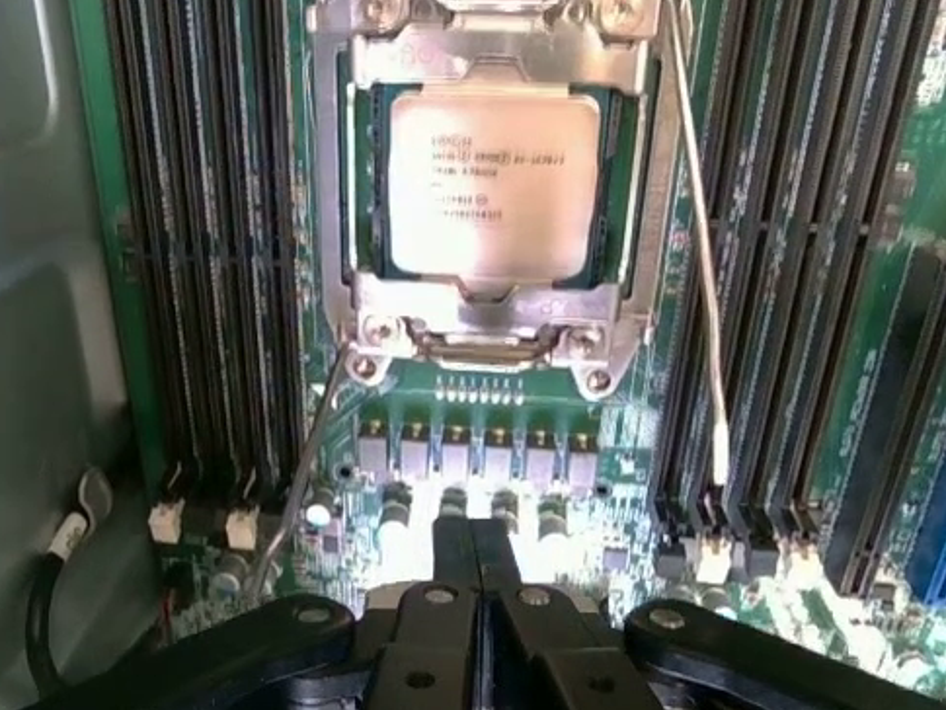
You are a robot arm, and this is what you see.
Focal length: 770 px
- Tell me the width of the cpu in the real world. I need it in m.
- 0.043 m
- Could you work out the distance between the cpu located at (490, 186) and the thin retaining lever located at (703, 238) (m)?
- 0.046 m
